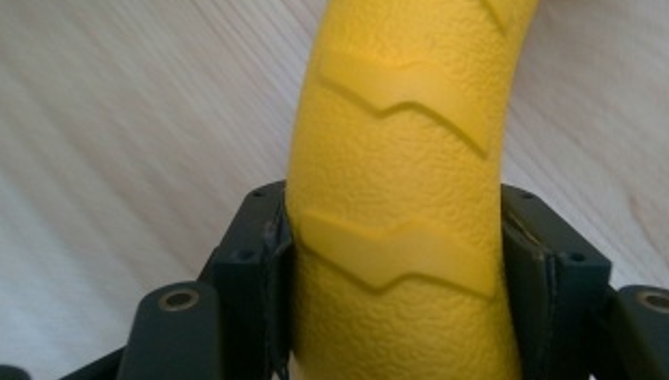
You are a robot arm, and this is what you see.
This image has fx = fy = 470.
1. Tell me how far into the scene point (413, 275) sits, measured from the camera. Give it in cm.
about 6.8 centimeters
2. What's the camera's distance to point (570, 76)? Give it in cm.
about 13.3 centimeters
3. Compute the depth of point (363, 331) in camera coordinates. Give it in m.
about 0.069 meters
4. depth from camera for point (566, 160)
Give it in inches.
about 5.0 inches
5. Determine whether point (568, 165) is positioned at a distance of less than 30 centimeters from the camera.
yep
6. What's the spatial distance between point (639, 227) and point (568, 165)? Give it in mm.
about 25 millimeters
